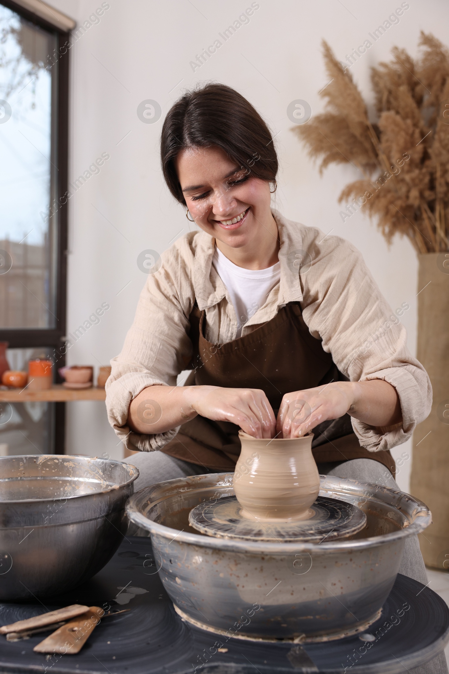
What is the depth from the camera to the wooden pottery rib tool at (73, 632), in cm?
68.7
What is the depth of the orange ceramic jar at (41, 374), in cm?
256.2
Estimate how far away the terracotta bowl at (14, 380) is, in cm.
252.7
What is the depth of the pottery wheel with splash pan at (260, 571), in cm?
67.8
